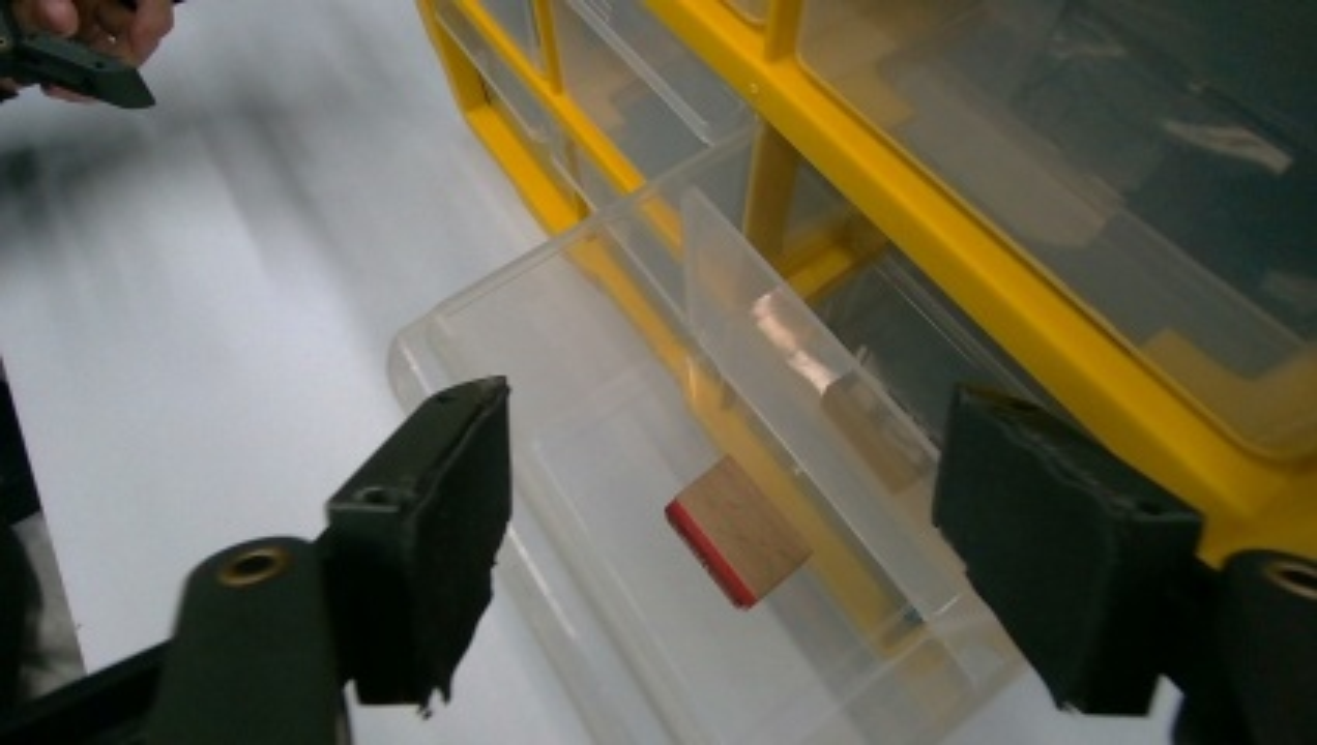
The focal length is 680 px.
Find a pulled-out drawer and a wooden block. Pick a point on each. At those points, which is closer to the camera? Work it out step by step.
Pulled-out drawer: at (622, 513), depth ≈ 32.4 cm
Wooden block: at (740, 529), depth ≈ 18.1 cm
Comparison: 18.1 < 32.4
Answer: wooden block
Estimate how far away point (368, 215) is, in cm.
40.5
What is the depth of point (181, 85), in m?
0.456
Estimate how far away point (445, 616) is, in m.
0.074
